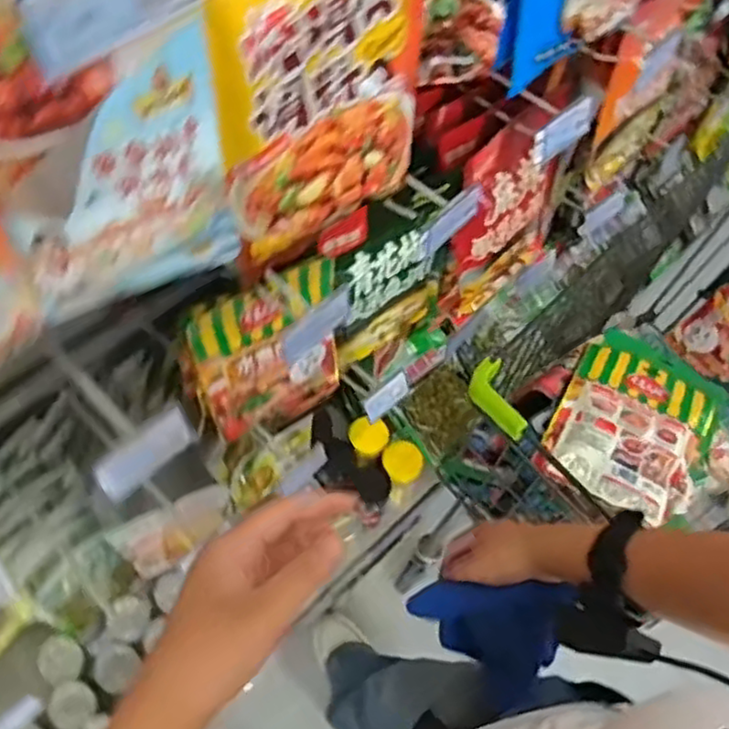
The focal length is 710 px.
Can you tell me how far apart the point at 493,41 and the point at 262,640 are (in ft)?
1.859

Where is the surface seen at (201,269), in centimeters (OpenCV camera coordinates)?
(-11.2, -6.5, 48.4)

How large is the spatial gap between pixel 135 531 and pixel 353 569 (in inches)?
17.68

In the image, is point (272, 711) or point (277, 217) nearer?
point (277, 217)

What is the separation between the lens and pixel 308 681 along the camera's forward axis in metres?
1.306

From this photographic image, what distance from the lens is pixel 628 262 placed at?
1629 mm

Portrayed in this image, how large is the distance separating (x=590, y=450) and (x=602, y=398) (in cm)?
7.8

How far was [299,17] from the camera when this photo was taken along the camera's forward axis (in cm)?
42.7

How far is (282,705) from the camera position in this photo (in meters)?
1.207

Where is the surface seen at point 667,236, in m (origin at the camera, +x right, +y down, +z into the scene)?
(0.691, -0.292, 1.659)

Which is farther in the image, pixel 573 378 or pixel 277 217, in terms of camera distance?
pixel 573 378

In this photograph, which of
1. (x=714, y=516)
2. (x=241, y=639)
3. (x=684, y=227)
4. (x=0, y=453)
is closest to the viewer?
(x=241, y=639)

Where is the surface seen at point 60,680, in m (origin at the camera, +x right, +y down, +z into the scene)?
(-0.442, 0.461, 1.012)

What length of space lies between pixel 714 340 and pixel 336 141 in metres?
0.843

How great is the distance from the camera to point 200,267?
479mm

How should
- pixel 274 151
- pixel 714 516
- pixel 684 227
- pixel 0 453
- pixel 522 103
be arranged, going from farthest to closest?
pixel 684 227
pixel 714 516
pixel 0 453
pixel 522 103
pixel 274 151

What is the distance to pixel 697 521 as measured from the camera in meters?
1.068

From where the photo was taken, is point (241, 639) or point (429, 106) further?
point (429, 106)

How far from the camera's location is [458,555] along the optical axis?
64.9cm

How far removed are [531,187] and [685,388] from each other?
0.310 m

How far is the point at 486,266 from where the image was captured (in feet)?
3.047

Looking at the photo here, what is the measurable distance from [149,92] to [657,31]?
0.941 m

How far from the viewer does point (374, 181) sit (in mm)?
561
